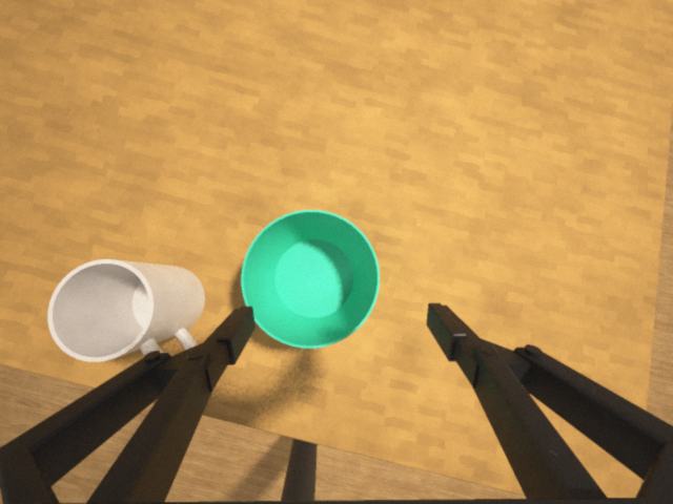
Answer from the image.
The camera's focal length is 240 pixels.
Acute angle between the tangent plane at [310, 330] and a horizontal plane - 75°
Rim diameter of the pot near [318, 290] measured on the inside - 10.6cm
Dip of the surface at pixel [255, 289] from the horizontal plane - 81°
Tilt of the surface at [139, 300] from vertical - 90°
